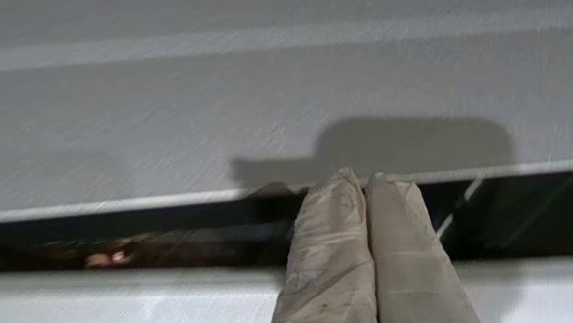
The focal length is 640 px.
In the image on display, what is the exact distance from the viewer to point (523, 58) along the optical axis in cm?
20.3

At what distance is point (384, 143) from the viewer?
0.187 m

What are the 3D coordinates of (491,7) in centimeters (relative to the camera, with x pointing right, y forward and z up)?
(6.7, 21.2, 5.0)

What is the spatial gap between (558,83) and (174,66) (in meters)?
0.118

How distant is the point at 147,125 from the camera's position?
187 mm

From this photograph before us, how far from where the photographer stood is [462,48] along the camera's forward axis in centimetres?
20.4

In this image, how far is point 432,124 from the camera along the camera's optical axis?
19.0cm

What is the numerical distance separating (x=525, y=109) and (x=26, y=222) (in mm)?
149

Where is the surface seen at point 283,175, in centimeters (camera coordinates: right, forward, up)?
(-0.1, 18.0, -0.4)

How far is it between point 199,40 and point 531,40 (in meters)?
0.105

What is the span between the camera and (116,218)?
0.182 metres

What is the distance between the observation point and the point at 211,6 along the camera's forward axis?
0.209 m

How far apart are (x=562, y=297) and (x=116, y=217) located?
0.122 m

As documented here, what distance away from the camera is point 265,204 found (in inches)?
7.29

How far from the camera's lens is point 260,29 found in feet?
0.675

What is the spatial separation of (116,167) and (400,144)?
81mm

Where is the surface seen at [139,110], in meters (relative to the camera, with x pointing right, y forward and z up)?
(-0.043, 0.189, 0.014)

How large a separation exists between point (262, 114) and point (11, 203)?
2.91 inches
